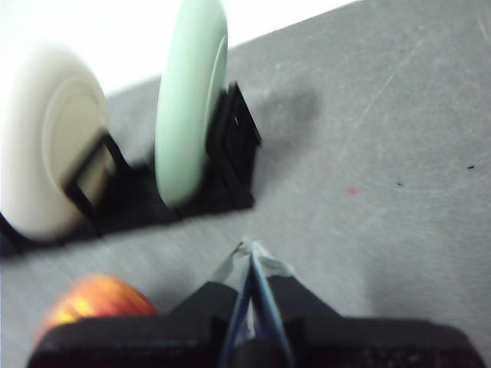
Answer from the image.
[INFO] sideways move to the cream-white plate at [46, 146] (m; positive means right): -0.184
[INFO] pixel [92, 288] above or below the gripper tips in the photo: below
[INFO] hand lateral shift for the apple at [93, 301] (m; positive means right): -0.103
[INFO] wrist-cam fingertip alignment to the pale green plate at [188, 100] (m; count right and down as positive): -0.043, -0.039
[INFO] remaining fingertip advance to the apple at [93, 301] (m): 0.067
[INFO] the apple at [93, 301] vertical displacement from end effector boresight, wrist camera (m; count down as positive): +0.081
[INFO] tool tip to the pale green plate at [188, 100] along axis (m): 0.129
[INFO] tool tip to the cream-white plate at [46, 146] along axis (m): 0.189
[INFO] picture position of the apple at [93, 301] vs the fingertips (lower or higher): lower
